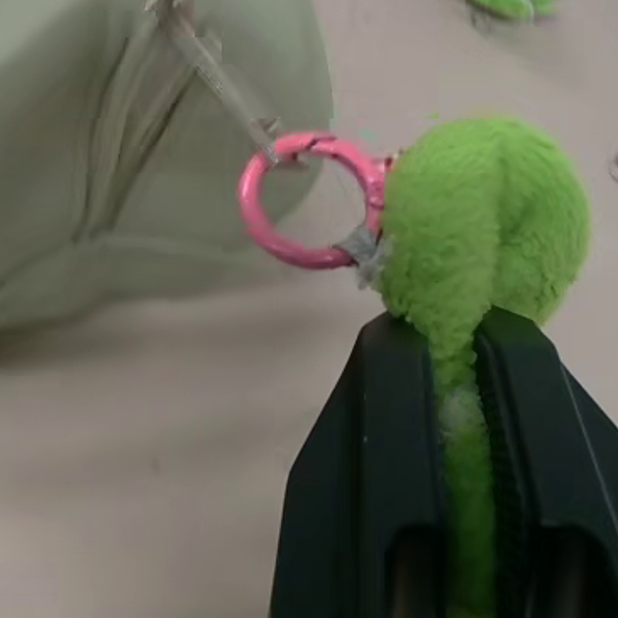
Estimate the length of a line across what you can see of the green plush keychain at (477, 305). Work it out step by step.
Physical size ≈ 6.0 cm
Edge pixels: (448, 599), (496, 118)
Size in the image = sqrt((496 - 448)^2 + (599 - 118)^2) = 483 px
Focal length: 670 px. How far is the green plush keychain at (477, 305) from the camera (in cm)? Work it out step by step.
Depth = focal length * physical size / size in the image = 670 * 6.0 / 483 = 8.3 cm
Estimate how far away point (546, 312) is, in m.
0.096
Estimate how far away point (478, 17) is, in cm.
43.1
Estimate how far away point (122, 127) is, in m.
0.133
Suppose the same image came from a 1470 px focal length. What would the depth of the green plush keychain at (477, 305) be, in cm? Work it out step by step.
Depth = focal length * physical size / size in the image = 1470 * 6.0 / 483 = 18.3 cm
